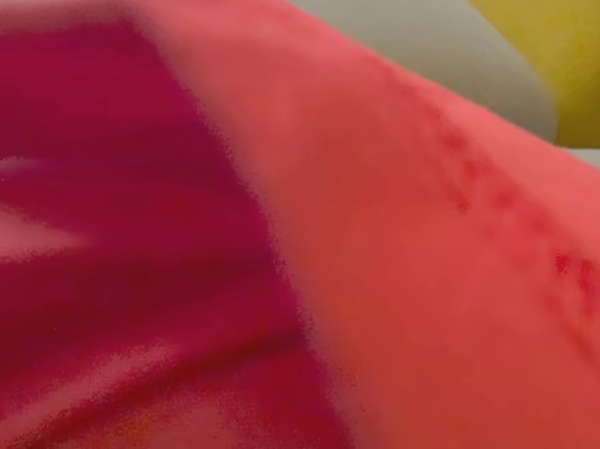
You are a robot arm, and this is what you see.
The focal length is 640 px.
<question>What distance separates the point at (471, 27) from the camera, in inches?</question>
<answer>31.0 in</answer>
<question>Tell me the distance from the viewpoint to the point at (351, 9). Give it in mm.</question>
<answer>675 mm</answer>
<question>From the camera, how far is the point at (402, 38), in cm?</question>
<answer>66.8 cm</answer>
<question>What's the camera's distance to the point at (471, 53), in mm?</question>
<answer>725 mm</answer>
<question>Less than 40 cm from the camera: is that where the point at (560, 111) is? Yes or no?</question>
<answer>no</answer>
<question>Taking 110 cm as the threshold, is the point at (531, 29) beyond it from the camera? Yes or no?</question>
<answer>no</answer>
